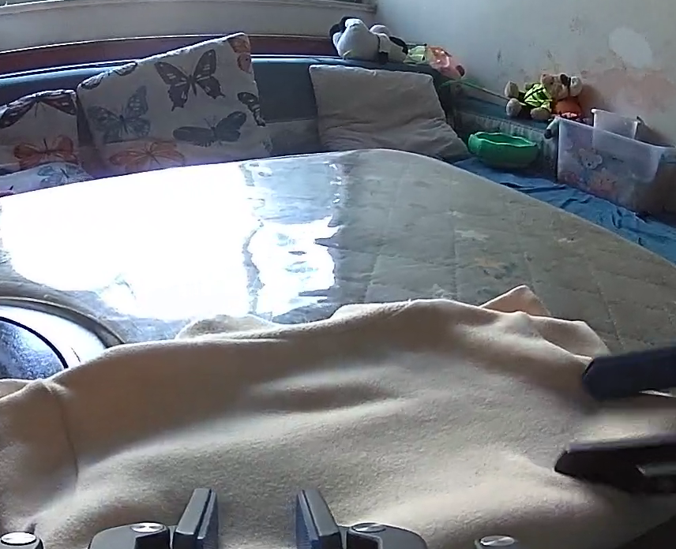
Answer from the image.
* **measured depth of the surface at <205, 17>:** 8.7 feet
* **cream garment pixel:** <331, 414>
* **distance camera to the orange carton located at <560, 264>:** no orange carton in this image
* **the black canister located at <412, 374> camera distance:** no black canister visible
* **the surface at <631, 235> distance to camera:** 5.5 feet
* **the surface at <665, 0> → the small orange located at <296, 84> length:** not in view
